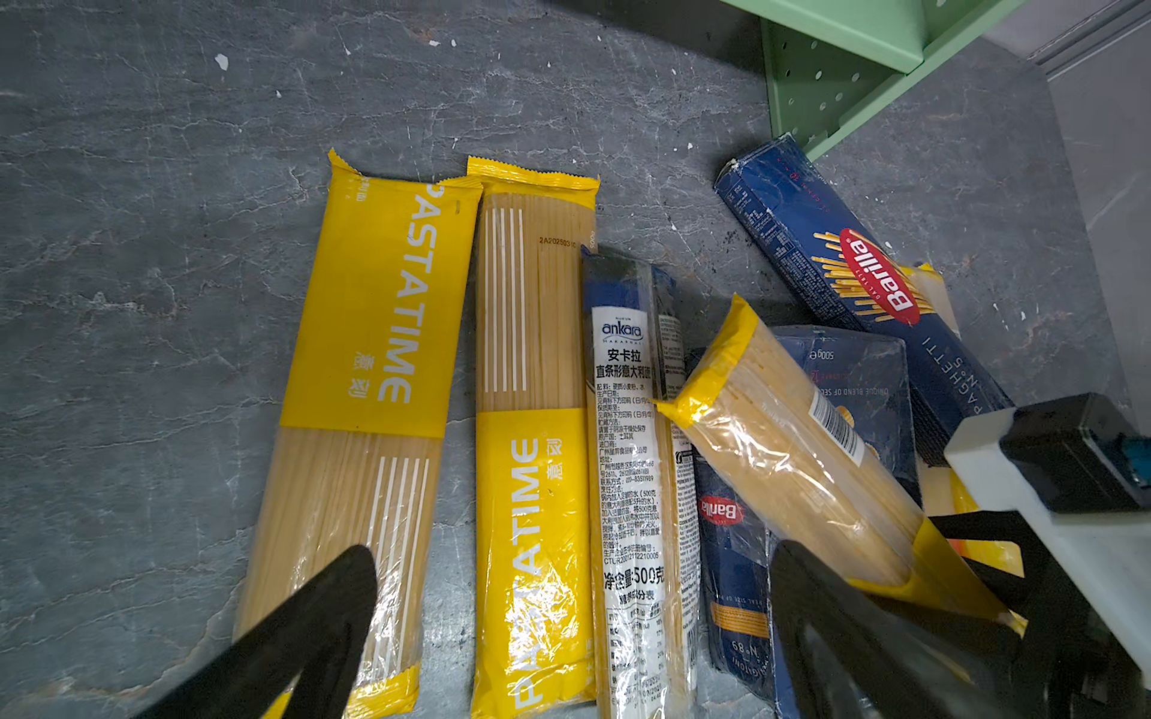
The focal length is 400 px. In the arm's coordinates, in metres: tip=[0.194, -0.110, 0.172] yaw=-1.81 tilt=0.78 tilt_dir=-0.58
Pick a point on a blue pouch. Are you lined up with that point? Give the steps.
Blue pouch: at (729, 561)
Where the gripper would land if lowered straight down: (495, 506)
Offset right in the picture ~ 0.141 m
Offset up in the picture ~ -0.034 m
Picture right, in the arm's axes = (cos(yaw), sin(yaw)) = (cos(-1.81), sin(-1.81)) = (-0.237, -0.972)
Picture up, in the arm's axes = (-sin(yaw), cos(yaw)) = (0.972, -0.237)
Move = offset right * picture right + offset up * picture up = 0.141 * (-0.237, -0.972) + (-0.034) * (0.972, -0.237) = (-0.066, -0.129) m
New position = tip + move = (0.194, -0.110) + (-0.066, -0.129) = (0.128, -0.239) m
Distance to move = sqrt((-0.066)**2 + (-0.129)**2) = 0.145 m
Lined up (within 0.02 m)? 0.145 >= 0.02, so no
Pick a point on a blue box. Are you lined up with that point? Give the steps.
Blue box: at (859, 274)
Where the gripper would land if lowered straight down: (495, 506)
Offset right in the picture ~ 0.260 m
Offset up in the picture ~ 0.149 m
Picture right, in the arm's axes = (cos(yaw), sin(yaw)) = (cos(-1.81), sin(-1.81)) = (-0.237, -0.972)
Picture up, in the arm's axes = (-sin(yaw), cos(yaw)) = (0.972, -0.237)
Move = offset right * picture right + offset up * picture up = 0.260 * (-0.237, -0.972) + 0.149 * (0.972, -0.237) = (0.083, -0.288) m
New position = tip + move = (0.194, -0.110) + (0.083, -0.288) = (0.277, -0.398) m
Distance to move = sqrt(0.083**2 + (-0.288)**2) = 0.300 m
Lined up (within 0.02 m)? 0.300 >= 0.02, so no
